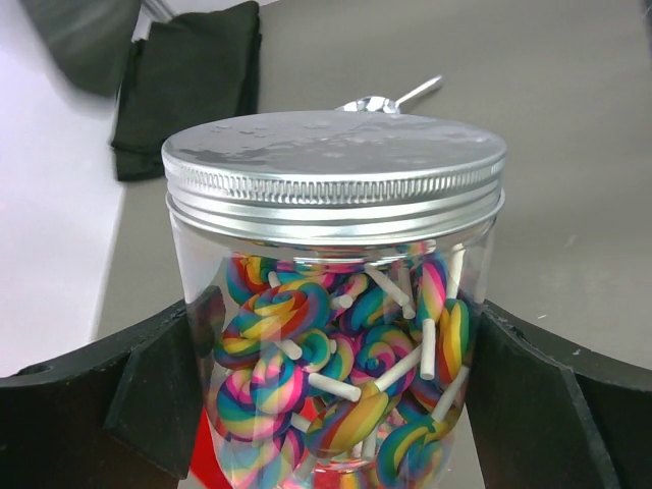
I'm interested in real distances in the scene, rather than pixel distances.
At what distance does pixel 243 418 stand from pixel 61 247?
0.56 metres

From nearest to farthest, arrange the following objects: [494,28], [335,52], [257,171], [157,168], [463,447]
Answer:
1. [257,171]
2. [463,447]
3. [494,28]
4. [335,52]
5. [157,168]

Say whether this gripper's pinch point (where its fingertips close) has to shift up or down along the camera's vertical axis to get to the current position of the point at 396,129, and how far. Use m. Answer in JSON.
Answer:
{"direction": "up", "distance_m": 0.050}

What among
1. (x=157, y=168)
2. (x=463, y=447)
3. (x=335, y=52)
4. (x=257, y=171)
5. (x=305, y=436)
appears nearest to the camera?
(x=257, y=171)

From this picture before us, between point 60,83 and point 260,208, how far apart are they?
2.095 feet

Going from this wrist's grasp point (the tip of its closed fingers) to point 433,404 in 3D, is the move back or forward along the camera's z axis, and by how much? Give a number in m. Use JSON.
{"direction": "back", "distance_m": 0.053}

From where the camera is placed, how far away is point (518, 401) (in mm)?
91

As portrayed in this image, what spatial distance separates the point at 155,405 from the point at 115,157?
617 millimetres

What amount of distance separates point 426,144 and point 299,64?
54.3 cm

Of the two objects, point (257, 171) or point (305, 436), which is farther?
point (305, 436)

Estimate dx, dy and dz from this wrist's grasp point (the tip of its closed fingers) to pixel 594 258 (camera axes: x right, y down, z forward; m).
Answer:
(0.245, -0.007, 0.218)

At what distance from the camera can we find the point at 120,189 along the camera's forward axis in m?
0.63

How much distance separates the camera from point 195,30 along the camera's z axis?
609 mm

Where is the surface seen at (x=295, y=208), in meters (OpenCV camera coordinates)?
(-0.006, -0.006, 0.065)

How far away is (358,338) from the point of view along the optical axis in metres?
0.08

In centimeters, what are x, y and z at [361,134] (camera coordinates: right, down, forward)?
(0.7, -2.7, 9.9)

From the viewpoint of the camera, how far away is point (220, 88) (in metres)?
0.56

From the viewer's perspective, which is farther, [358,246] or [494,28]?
[494,28]

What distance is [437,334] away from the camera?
89 millimetres

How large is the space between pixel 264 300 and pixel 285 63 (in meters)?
0.58

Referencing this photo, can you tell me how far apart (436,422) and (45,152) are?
609 millimetres

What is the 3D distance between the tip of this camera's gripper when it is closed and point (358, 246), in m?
0.08

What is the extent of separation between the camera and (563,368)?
74 mm

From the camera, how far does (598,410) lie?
0.06 m

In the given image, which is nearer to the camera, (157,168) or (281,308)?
(281,308)

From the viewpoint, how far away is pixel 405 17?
0.53 metres

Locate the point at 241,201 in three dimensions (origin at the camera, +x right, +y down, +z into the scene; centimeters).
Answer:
(-1.5, -0.7, 6.8)
